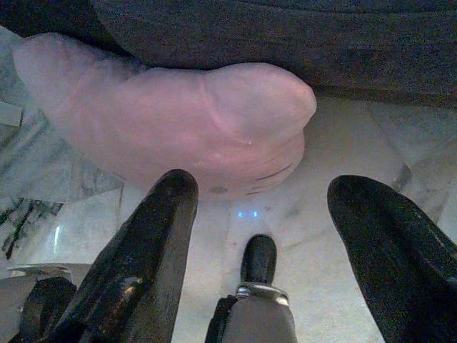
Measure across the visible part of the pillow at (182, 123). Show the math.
Actual size ≈ 40.8 cm
Edges: (37, 103), (303, 141)
Apparent size = sqrt((303 - 37)^2 + (141 - 103)^2) = 269 px
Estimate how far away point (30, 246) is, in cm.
73.0
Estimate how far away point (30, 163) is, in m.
0.746
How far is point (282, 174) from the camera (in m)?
0.491
